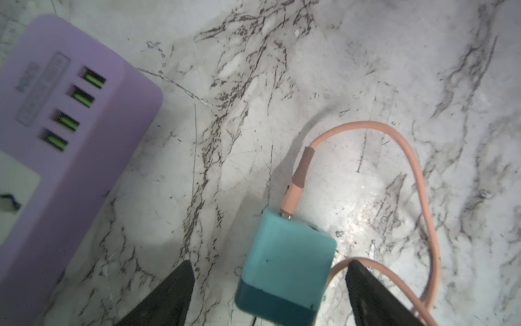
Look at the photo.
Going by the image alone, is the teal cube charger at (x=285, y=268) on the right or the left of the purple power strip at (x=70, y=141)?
Right.
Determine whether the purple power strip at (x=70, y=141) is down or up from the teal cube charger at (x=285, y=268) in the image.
Up.
